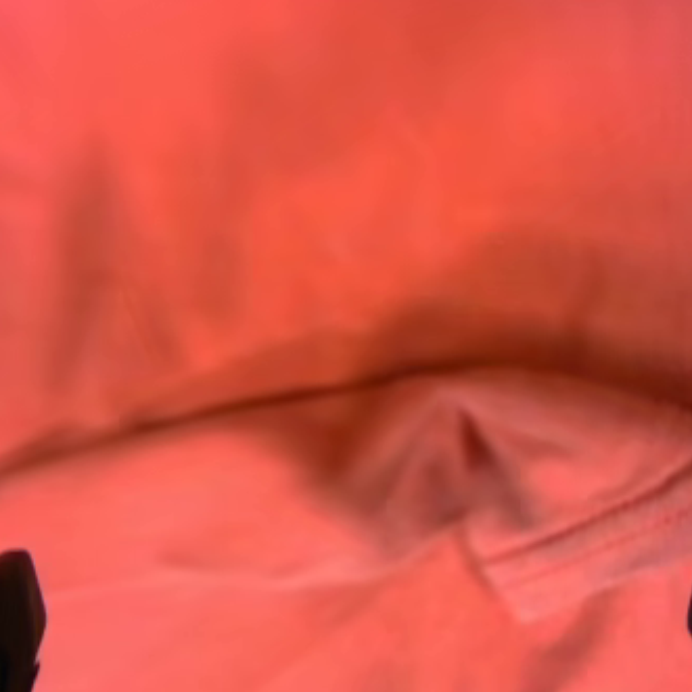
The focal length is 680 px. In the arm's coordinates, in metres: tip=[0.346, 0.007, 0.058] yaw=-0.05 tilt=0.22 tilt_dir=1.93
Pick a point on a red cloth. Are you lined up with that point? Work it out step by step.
Red cloth: pixel (306, 289)
Spot straight below the gripper: (406, 429)
Offset right in the picture ≈ -0.024 m
Offset up in the picture ≈ 0.032 m
Picture right, in the arm's axes = (cos(yaw), sin(yaw)) = (cos(-0.05), sin(-0.05)) = (0.999, -0.050)
Picture up, in the arm's axes = (-sin(yaw), cos(yaw)) = (0.050, 0.999)
Move = offset right · picture right + offset up · picture up = -0.024 · (0.999, -0.050) + 0.032 · (0.050, 0.999) = (-0.022, 0.033) m
Target = tip + move = (0.346, 0.007) + (-0.022, 0.033) = (0.324, 0.040) m
Length of the move = √((-0.022)² + 0.033²) = 0.040 m
Lined up (within 0.02 m)? 0.040 ≥ 0.02, so no
